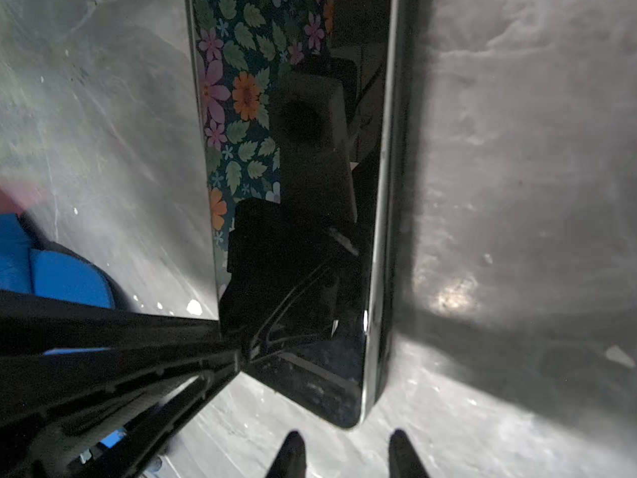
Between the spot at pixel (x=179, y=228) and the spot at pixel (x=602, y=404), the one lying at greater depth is the spot at pixel (x=179, y=228).
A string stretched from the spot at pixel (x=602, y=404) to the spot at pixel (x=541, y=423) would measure 1.7 cm.
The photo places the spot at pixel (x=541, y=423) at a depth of 9.1 cm.
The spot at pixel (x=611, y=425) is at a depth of 8.1 cm.
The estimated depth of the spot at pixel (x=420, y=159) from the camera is 9.4 cm.
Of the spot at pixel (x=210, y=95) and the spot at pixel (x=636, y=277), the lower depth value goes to the spot at pixel (x=636, y=277).
